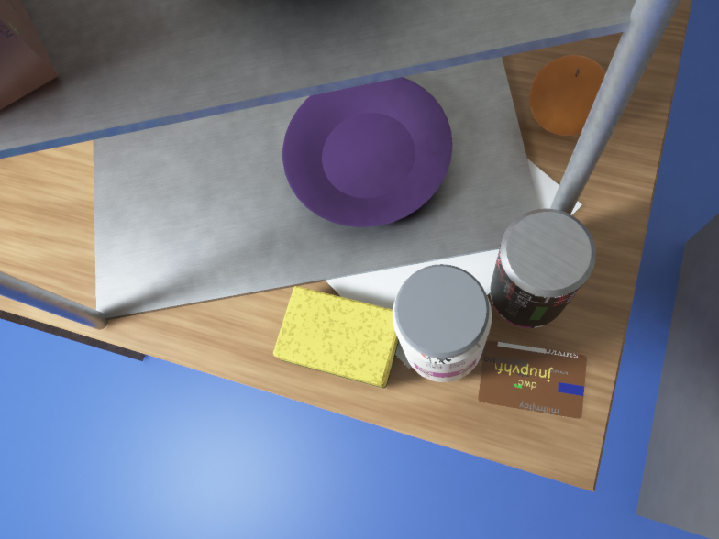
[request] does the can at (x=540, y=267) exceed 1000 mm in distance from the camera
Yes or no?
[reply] No
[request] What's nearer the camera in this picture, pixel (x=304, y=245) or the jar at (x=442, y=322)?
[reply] The jar at (x=442, y=322)
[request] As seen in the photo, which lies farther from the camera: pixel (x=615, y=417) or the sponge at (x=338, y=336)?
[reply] Pixel (x=615, y=417)
